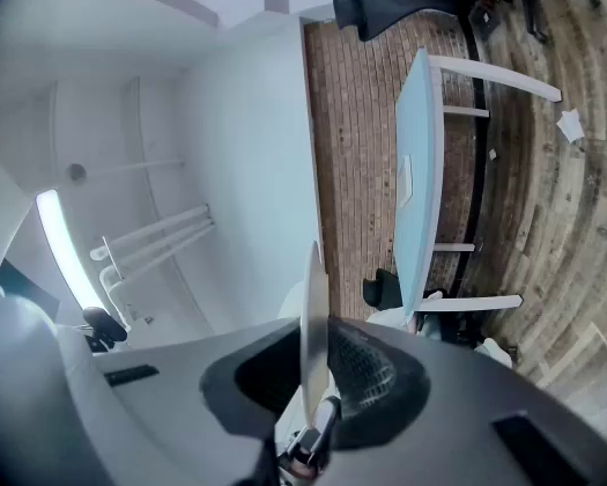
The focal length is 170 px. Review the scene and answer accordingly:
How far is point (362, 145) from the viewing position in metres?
1.233

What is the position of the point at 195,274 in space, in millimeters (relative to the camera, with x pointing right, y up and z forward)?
(-1453, -438, 2192)

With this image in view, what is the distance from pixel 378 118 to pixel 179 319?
9.964 ft

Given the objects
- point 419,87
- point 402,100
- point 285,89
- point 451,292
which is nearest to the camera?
point 419,87

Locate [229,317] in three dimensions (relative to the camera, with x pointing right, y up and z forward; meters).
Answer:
(-1.254, -1.257, 2.769)

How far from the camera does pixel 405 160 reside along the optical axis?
764 mm

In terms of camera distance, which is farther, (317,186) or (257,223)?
(257,223)

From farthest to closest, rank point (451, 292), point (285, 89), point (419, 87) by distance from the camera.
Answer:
1. point (451, 292)
2. point (285, 89)
3. point (419, 87)

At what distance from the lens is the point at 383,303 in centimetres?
152.8

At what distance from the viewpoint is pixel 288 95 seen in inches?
44.97

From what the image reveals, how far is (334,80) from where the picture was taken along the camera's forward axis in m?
1.071

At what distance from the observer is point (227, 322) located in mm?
2719

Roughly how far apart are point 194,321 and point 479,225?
11.179 ft

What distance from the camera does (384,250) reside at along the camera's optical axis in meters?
1.546

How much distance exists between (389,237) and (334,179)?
72.1 centimetres

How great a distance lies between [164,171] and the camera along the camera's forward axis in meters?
1.659

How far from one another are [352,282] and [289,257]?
2.396 ft

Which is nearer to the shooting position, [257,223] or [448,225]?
[448,225]

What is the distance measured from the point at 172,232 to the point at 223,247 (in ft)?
2.111

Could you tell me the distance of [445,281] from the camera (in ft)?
4.656

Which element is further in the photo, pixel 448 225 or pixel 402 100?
pixel 448 225

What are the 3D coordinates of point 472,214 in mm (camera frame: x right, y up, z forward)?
(1419, 222, 1079)

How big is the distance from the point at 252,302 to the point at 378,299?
5.702 feet
